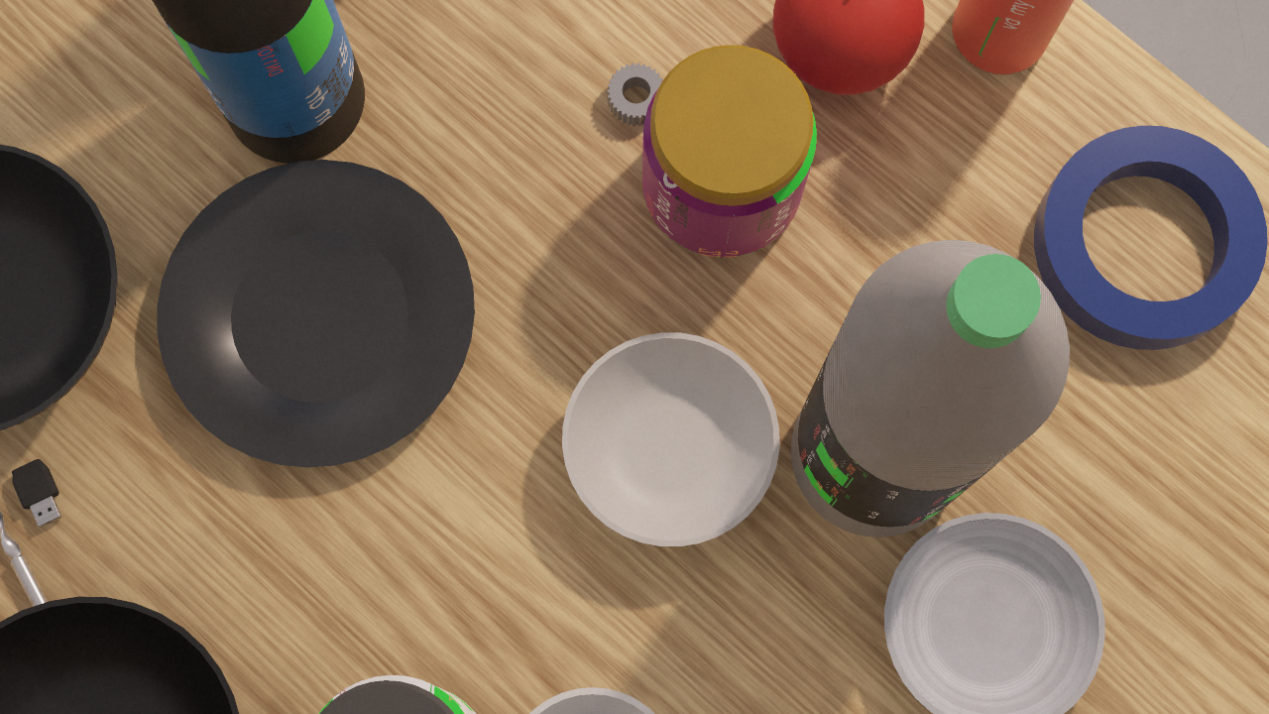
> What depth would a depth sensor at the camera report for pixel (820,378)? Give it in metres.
0.782 m or so.
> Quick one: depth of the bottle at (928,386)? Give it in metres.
0.655 m or so.
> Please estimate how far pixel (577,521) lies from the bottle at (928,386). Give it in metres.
It comes to 0.297 m.
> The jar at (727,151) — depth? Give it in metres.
Roughly 0.852 m.
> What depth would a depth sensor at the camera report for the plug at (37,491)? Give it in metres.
Estimated at 0.903 m.
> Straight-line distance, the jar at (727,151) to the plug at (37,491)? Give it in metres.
Looks like 0.390 m.
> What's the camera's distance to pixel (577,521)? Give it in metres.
Estimated at 0.908 m.
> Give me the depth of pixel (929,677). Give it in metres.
About 0.882 m from the camera.
